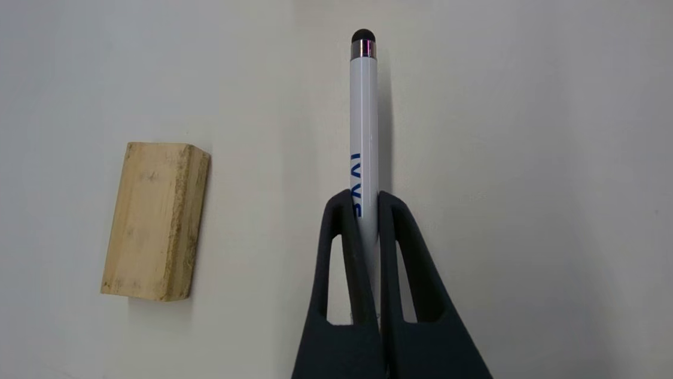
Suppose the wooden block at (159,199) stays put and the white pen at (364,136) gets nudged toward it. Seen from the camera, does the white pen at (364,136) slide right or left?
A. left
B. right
A. left

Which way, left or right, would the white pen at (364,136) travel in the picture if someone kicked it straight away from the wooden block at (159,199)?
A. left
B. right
B. right

